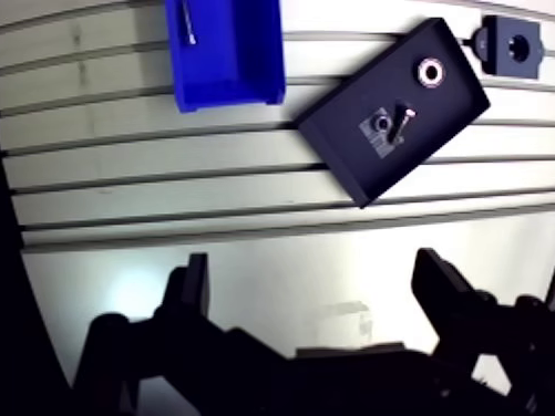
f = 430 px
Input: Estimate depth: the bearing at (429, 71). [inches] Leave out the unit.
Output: 17.9
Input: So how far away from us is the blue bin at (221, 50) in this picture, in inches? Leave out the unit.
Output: 16.7
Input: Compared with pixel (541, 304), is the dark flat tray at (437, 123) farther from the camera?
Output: Yes.
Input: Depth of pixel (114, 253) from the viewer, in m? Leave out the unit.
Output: 0.483
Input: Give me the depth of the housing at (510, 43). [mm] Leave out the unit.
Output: 461
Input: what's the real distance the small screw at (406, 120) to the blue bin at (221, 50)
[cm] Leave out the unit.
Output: 21.9
